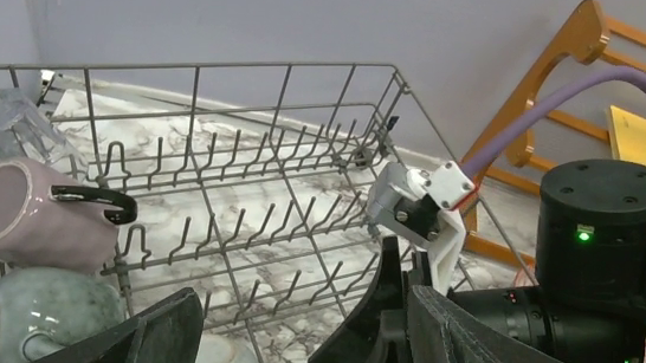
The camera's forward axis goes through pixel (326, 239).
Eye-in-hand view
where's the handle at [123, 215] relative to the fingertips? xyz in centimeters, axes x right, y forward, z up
(-17.0, 25.5, 3.9)
